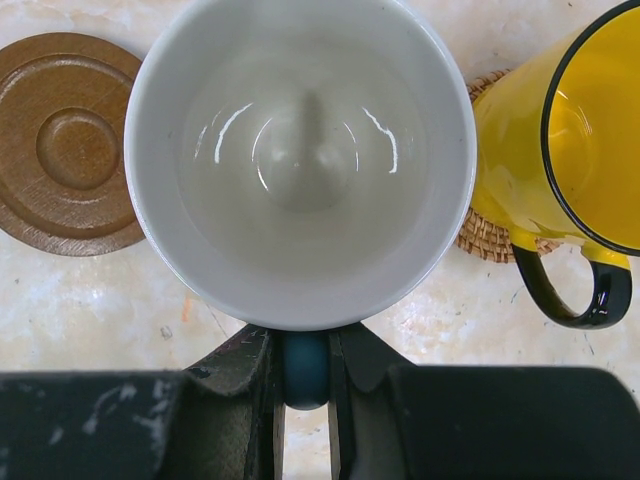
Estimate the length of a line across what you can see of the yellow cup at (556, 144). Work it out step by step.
Actual size: about 11.0 cm
Opposite edges: (556, 44), (556, 321)
Size in pixels = 321 - 44 = 277 px
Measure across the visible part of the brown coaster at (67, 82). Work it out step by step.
Actual size: about 10.9 cm
Opposite edges: (72, 33), (72, 255)
Size in pixels = 255 - 33 = 222 px
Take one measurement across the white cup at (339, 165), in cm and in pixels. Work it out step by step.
Actual size: about 8.3 cm
Opposite edges: (126, 165), (474, 165)
Size in pixels = 474 - 126 = 348 px
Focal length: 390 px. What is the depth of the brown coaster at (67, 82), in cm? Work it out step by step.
Distance from the camera = focal length * actual size / size in pixels = 390 * 10.9 / 222 = 19.1 cm
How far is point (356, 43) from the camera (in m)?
0.106
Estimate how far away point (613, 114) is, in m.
0.190
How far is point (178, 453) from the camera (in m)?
0.032
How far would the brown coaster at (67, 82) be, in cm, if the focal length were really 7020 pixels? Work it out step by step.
Distance from the camera = focal length * actual size / size in pixels = 7020 * 10.9 / 222 = 344.7 cm
